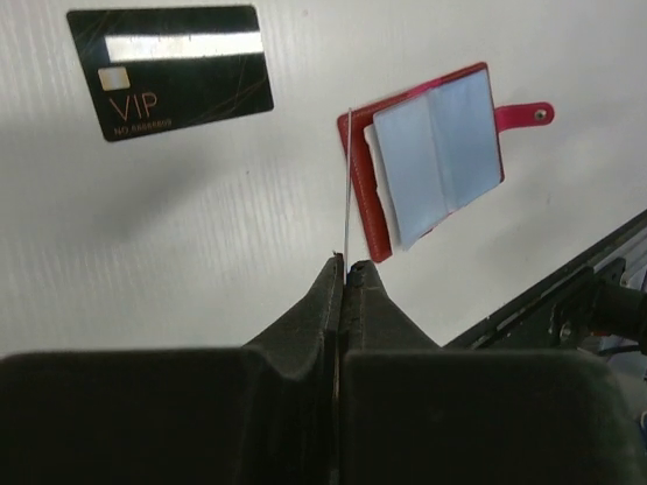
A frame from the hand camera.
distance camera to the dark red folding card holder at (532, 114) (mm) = 388
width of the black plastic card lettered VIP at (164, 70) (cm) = 5
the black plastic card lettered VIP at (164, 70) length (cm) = 8
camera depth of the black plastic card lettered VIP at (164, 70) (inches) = 8
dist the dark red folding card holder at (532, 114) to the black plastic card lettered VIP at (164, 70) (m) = 0.29
